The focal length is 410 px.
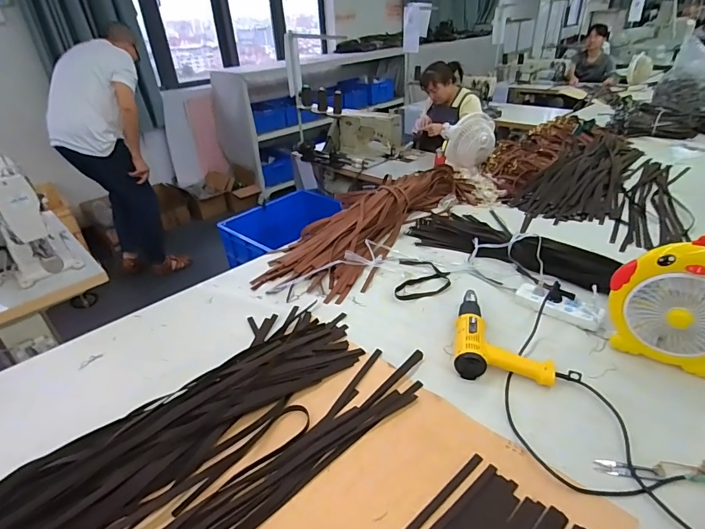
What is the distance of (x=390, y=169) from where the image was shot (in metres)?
2.17

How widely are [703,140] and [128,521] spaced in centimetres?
272.5

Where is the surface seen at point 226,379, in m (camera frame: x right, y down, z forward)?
(-0.260, 0.239, 0.841)

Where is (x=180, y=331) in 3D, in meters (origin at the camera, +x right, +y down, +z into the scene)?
(-0.467, 0.181, 1.098)

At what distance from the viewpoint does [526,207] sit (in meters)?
1.54

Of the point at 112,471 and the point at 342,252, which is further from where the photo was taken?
the point at 342,252

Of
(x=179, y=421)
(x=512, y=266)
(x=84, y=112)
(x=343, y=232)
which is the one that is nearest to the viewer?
(x=179, y=421)

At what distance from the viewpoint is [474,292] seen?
3.501ft

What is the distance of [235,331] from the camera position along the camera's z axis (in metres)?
1.07

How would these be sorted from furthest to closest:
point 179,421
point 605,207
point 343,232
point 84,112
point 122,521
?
point 84,112, point 605,207, point 343,232, point 179,421, point 122,521

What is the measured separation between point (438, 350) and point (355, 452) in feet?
1.04

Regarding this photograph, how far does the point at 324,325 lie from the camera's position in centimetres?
103.1

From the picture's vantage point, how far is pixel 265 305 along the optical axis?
3.734 feet

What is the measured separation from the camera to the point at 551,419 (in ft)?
2.53

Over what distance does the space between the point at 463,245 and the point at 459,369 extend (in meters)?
0.53

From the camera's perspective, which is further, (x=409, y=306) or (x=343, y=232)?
(x=343, y=232)

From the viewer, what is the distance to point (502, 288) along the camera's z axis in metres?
1.11

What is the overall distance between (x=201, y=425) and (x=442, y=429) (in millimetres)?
462

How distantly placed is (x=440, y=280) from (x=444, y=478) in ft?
1.92

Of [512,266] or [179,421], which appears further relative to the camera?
[512,266]

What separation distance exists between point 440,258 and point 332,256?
1.105 ft

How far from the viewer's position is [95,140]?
6.743 feet

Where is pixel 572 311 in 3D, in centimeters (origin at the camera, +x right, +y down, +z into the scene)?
(54.4, 11.5, 100.3)
